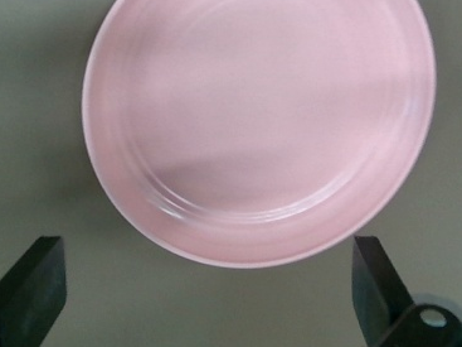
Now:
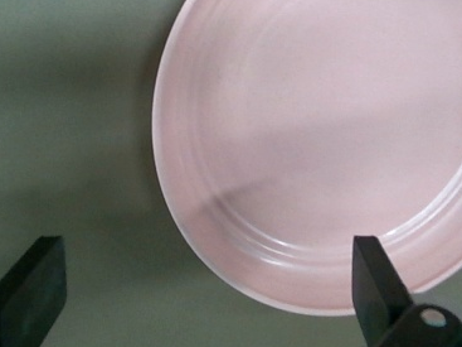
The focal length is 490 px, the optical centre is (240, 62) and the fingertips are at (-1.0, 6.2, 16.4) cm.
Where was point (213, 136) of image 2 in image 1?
[141, 120]
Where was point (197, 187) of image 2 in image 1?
[126, 160]
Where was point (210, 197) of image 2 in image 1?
[139, 169]
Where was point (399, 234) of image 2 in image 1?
[305, 204]
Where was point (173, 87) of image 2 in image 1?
[101, 81]
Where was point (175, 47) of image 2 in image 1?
[101, 50]
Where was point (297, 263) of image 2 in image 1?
[215, 225]
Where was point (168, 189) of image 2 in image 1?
[97, 162]
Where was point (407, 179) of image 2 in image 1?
[312, 160]
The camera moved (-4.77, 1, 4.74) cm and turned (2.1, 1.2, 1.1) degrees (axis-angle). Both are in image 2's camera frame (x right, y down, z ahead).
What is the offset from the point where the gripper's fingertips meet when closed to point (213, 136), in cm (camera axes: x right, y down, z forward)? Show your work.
In image 1: (141, 120)
Lens distortion: small
With the camera's turn undone = (141, 120) rotated by (-2.1, -1.2, -1.1) degrees = (131, 141)
Disparity in x = 131 - 213 = -82 px
Pixels from centre = 131 - 240 = -109 px
Depth = (focal length * move right - pixels from centre * move ahead) / disparity = (490 * (-4.77) - (-109) * 4.74) / (-82) = (-2337.3 - (-516.66)) / (-82) = -1820.64 / (-82) = 22.2 cm
Right of the camera = (x - centre x) * depth / focal length = (213 - 240) * 22.2 / 490 = -1.2 cm
Down from the camera = (y - centre y) * depth / focal length = (136 - 62) * 22.2 / 490 = 3.4 cm
Offset = (right, down, depth) - fingertips = (-1.2, 3.4, 22.2) - (-1.0, 6.2, 16.4) = (-0.2, -2.8, 5.8) cm
Between the fingers? no
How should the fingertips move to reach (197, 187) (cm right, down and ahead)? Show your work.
In image 1: (126, 160)
Lens distortion: small
With the camera's turn undone = (126, 160) rotated by (-2.1, -1.2, -1.1) degrees = (116, 182)
Disparity in x = 116 - 197 = -81 px
Pixels from centre = 116 - 240 = -124 px
Depth = (focal length * move right - pixels from centre * move ahead) / disparity = (490 * (-4.77) - (-124) * 4.74) / (-81) = (-2337.3 - (-587.76)) / (-81) = -1749.54 / (-81) = 21.6 cm
Right of the camera = (x - centre x) * depth / focal length = (197 - 240) * 21.6 / 490 = -1.9 cm
Down from the camera = (y - centre y) * depth / focal length = (187 - 62) * 21.6 / 490 = 5.5 cm
Offset = (right, down, depth) - fingertips = (-1.9, 5.5, 21.6) - (-1.0, 6.2, 16.4) = (-0.9, -0.7, 5.2) cm
Between the fingers? no
